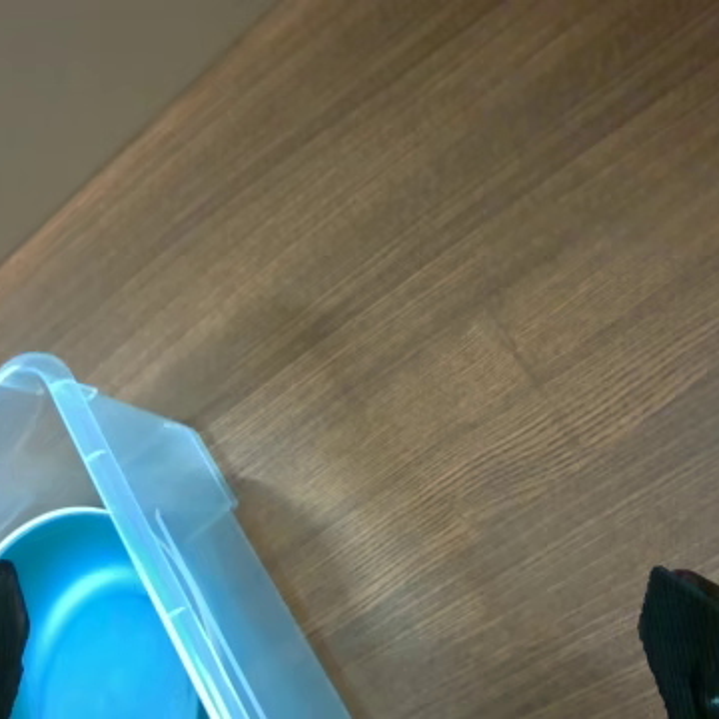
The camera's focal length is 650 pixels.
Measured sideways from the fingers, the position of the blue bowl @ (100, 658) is 14.9 cm to the left.
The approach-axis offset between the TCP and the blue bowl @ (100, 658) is 20.0 cm.
